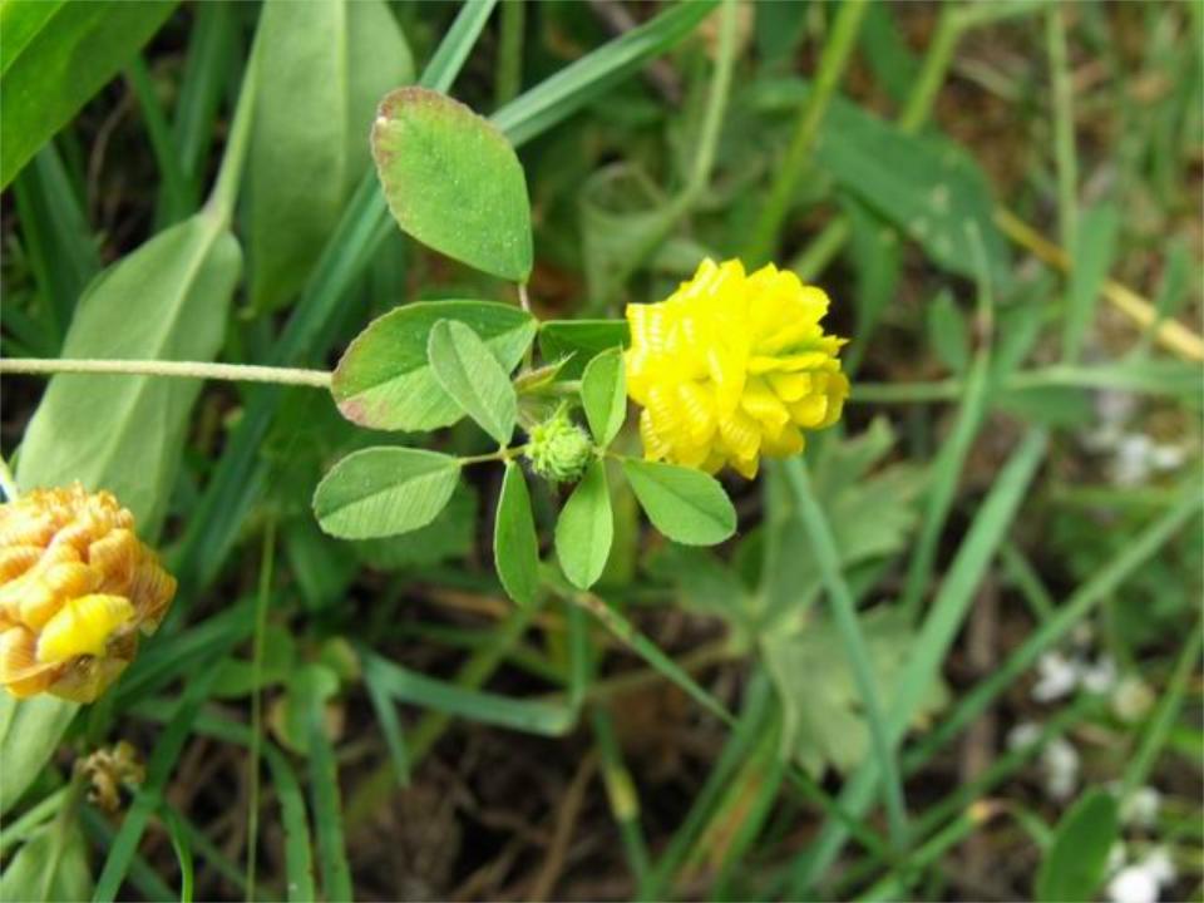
Prompt: Estimate, in the real 3D scene, the distance from the yellow clover flower head near (734, 368) to the grass blade near (850, 638). Measure in cm. Number only.
Response: 6

Prompt: camera to the yellow clover flower head near (734, 368) distance pls
Measure in cm. Number only.
Response: 13

Prompt: closer to camera: the yellow petal near (83, 627) or the thin stem near (237, 143)?
Response: yellow petal

Prompt: Is it the green leaflet with brown tip near (453, 181) or the grass blade near (850, 638) that's closer to the camera?
Response: green leaflet with brown tip

